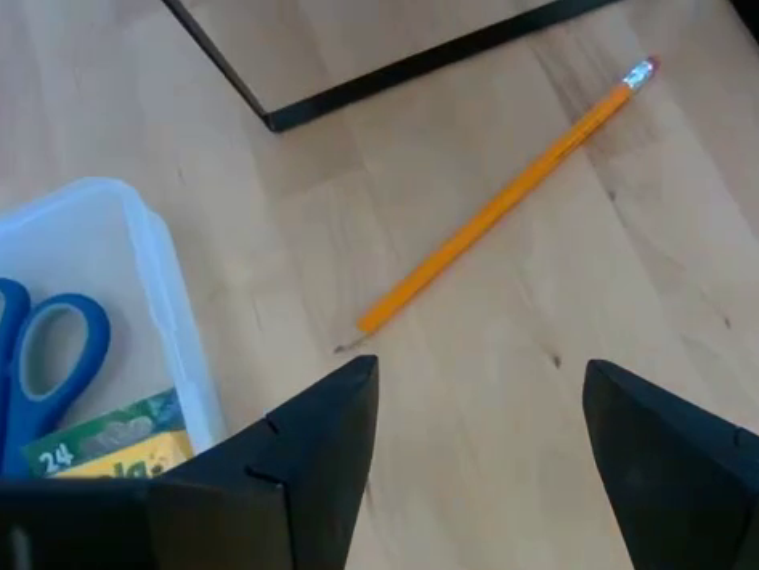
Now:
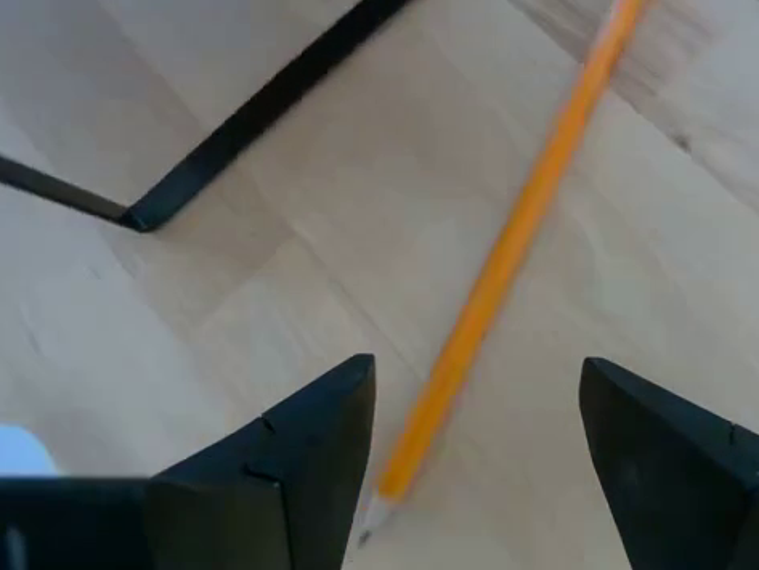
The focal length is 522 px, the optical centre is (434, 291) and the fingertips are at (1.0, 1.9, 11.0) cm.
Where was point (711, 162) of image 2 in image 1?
[624, 214]
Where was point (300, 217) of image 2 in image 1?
[369, 157]
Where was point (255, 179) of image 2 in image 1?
[351, 124]
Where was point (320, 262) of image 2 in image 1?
[370, 186]
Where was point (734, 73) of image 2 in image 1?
[658, 165]
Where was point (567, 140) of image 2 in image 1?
[543, 168]
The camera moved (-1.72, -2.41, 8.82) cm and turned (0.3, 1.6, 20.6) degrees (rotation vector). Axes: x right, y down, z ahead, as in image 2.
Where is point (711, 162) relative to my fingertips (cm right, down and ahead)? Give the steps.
Match in image 1: (624, 214)
Lens distortion: small
Without the rotation = (624, 214) rotated by (-0.3, -1.6, -20.6) degrees = (570, 159)
Shift in x = 570 − 711 = -141 px
Pixels from centre = 570 − 434 = 136 px
Depth = (focal length × move right − pixels from centre × move ahead) / shift = (522 × (-1.72) − 136 × 8.82) / (-141) = (-897.84 − 1199.52) / (-141) = -2097.36 / (-141) = 14.9 cm
Right of the camera = (x − centre x) × depth / focal length = (711 − 434) × 14.9 / 522 = 7.9 cm
Down from the camera = (y − centre y) × depth / focal length = (162 − 291) × 14.9 / 522 = -3.7 cm
From the fingertips = (right, down, depth) − fingertips = (7.9, -3.7, 14.9) − (1.0, 1.9, 11.0) = (6.9, -5.6, 3.9) cm
Is that point where the fingertips would close? no
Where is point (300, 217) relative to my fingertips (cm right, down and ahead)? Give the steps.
Match in image 1: (369, 157)
Lens distortion: small
Without the rotation = (369, 157) rotated by (-0.3, -1.6, -20.6) degrees = (312, 193)
Shift in y = 193 − 217 = -24 px
Pixels from centre = 193 − 291 = -98 px
Depth = (focal length × move down − pixels from centre × move ahead) / shift = (522 × (-2.41) − (-98) × 8.82) / (-24) = (-1258.02 − (-864.36)) / (-24) = -393.66 / (-24) = 16.4 cm
Right of the camera = (x − centre x) × depth / focal length = (300 − 434) × 16.4 / 522 = -4.2 cm
Down from the camera = (y − centre y) × depth / focal length = (217 − 291) × 16.4 / 522 = -2.3 cm
From the fingertips = (right, down, depth) − fingertips = (-4.2, -2.3, 16.4) − (1.0, 1.9, 11.0) = (-5.2, -4.2, 5.4) cm
Is that point where the fingertips would close? no
